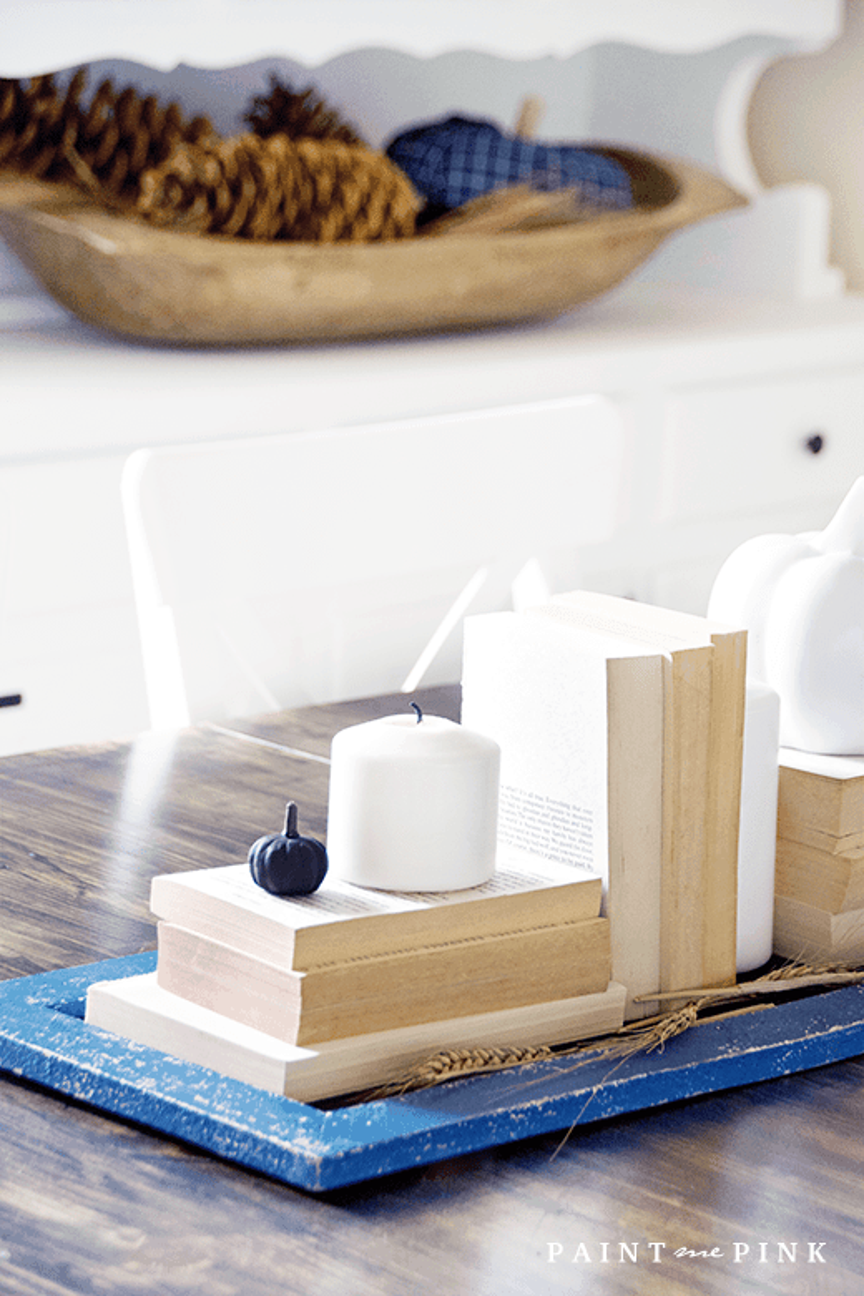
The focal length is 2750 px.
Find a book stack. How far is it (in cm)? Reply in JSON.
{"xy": [366, 976], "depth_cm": 118.4}
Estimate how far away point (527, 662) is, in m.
1.295
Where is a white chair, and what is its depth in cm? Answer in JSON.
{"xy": [353, 547], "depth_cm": 227.1}
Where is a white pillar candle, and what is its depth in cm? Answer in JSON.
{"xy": [760, 826], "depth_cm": 133.3}
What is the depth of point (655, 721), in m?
1.264
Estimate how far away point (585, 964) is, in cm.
124.7
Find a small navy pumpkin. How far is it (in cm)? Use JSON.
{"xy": [288, 859], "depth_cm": 119.6}
